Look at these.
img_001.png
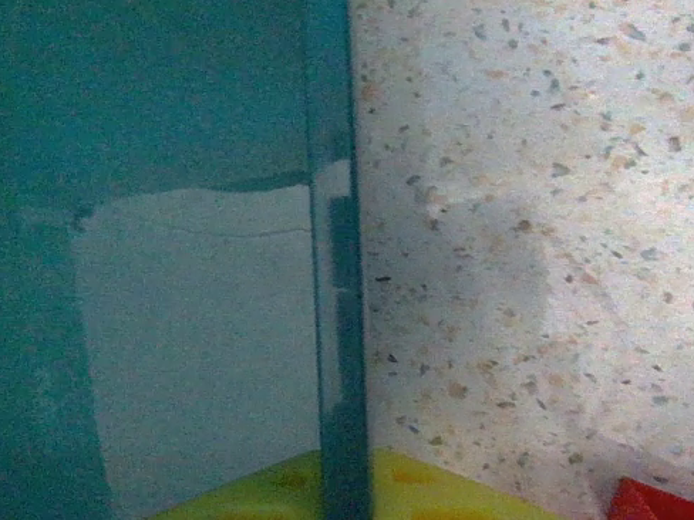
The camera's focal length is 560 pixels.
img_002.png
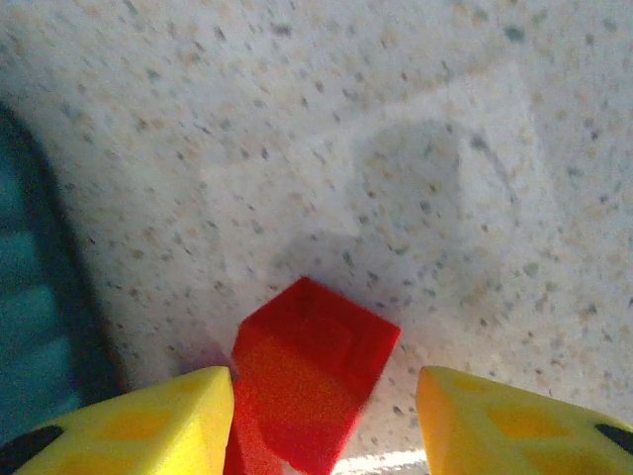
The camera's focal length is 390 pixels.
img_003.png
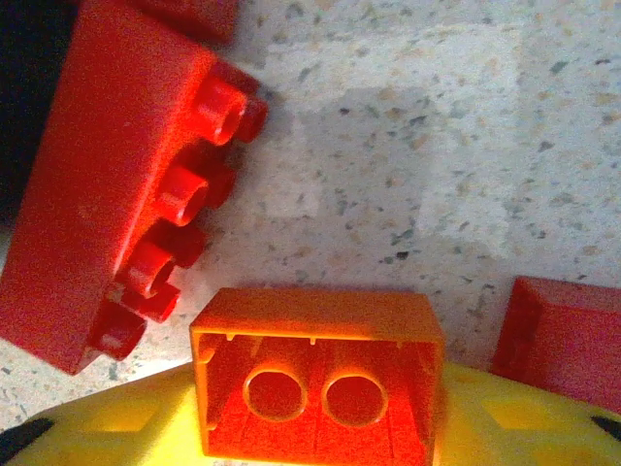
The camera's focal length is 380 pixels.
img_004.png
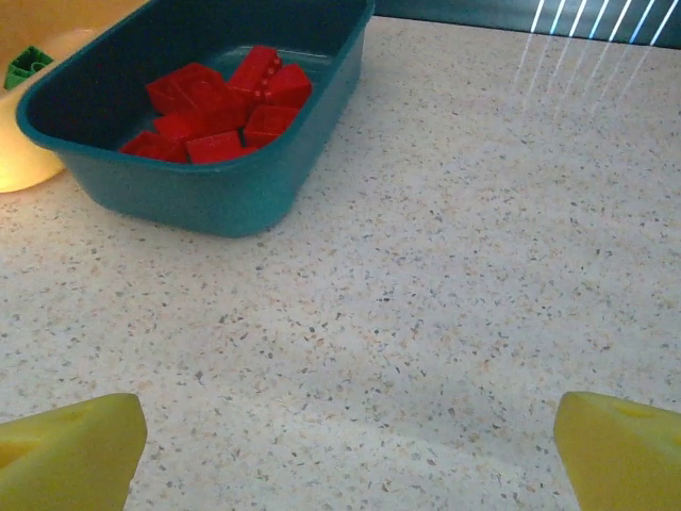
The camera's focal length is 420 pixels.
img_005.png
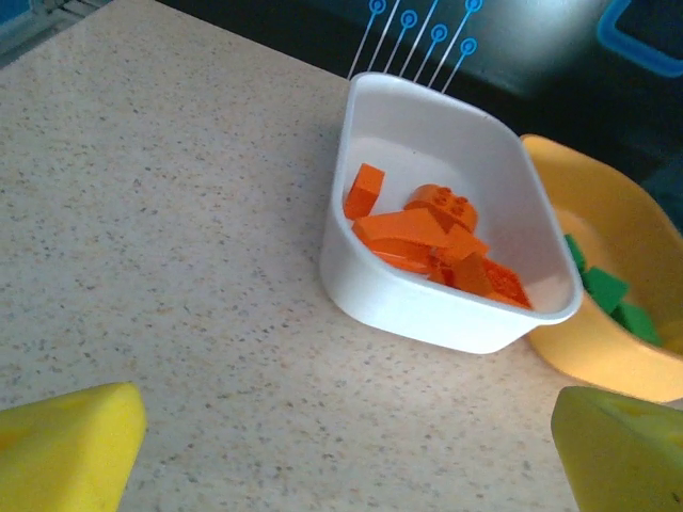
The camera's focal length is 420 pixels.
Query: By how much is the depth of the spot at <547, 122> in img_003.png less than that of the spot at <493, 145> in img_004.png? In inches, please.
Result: 9.0 inches
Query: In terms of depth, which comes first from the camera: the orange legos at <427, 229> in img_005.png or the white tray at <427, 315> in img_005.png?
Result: the white tray
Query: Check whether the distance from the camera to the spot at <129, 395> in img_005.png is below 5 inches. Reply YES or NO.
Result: YES
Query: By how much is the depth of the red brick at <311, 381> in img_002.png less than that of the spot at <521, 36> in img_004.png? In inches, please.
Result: 12.7 inches
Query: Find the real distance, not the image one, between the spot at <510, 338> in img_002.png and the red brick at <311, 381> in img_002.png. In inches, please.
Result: 2.3 inches
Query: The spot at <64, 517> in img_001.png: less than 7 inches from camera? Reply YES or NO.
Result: YES
